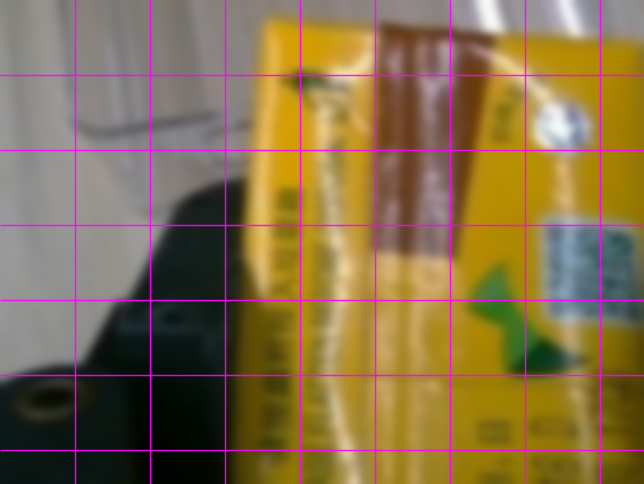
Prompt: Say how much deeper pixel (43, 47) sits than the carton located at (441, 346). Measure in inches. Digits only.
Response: 9.9

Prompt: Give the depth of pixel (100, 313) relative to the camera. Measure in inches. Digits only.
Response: 11.9

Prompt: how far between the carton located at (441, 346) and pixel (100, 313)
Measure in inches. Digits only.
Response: 9.5

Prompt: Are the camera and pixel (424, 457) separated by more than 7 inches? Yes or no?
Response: No

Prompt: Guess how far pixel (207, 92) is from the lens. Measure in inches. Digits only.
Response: 12.8

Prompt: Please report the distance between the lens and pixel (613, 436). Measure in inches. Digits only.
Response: 3.0

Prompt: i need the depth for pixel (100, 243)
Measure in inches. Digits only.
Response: 12.2

